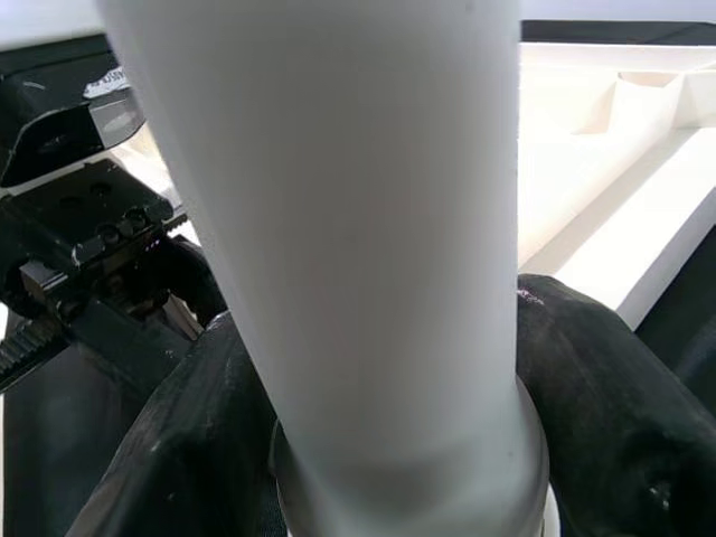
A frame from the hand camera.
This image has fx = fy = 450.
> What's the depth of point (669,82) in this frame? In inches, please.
About 10.3 inches
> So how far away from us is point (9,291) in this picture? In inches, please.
About 5.0 inches
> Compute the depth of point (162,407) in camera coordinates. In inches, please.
About 2.3 inches
